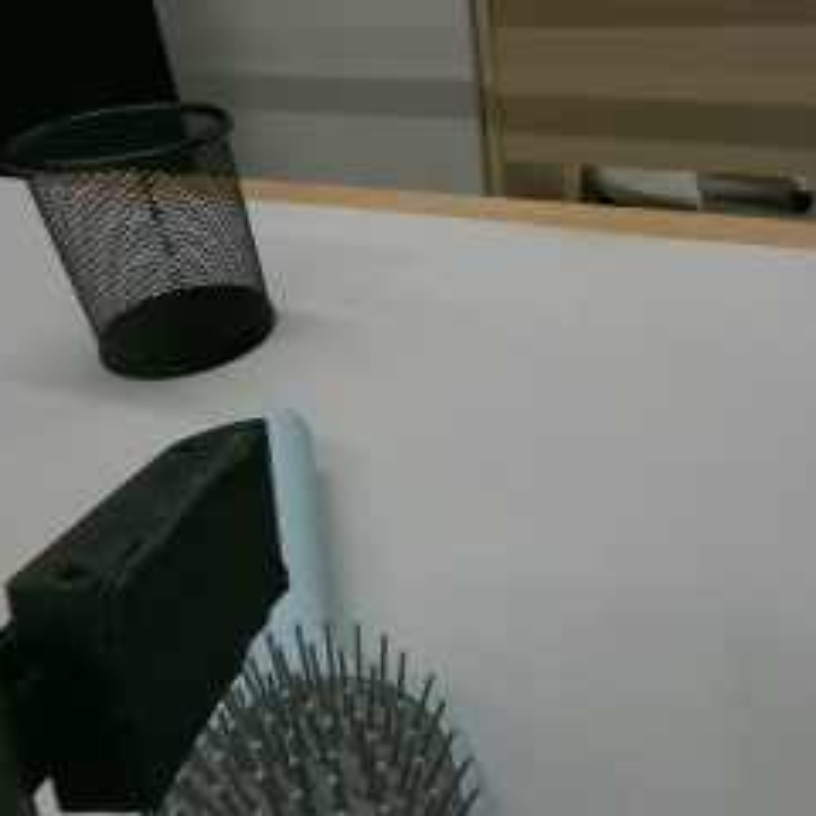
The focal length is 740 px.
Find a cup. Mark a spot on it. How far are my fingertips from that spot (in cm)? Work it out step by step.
Where the fingertips would meet: pixel (577, 450), depth ≈ 11.2 cm
Cup: pixel (147, 239), depth ≈ 29.7 cm
Ahead = object depth − fingertip depth = 29.7 − 11.2 = 18.5 cm
Right of the fingertips ≈ -15.9 cm
Down from the fingertips ≈ -7.4 cm
Total distance = √(ahead² + right² + down²) = √(18.5² + (-15.9)² + (-7.4)²) = 25.5 cm
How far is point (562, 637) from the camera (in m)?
0.204
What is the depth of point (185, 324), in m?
0.322
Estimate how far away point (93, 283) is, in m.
0.309
